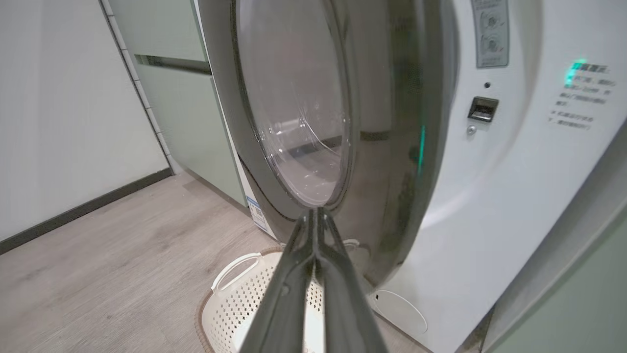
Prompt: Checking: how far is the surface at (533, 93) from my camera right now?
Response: Roughly 189 millimeters.

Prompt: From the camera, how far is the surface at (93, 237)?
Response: Close to 837 millimeters.

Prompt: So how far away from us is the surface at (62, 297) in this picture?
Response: Around 633 millimeters.

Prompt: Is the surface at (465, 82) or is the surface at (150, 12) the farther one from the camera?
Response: My answer is the surface at (150, 12).

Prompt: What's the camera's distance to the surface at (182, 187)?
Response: Maybe 1071 millimeters.

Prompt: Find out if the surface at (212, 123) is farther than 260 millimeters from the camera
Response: yes

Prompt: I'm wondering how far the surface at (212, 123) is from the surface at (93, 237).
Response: Roughly 679 millimeters.

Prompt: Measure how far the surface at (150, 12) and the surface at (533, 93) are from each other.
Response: About 764 millimeters.

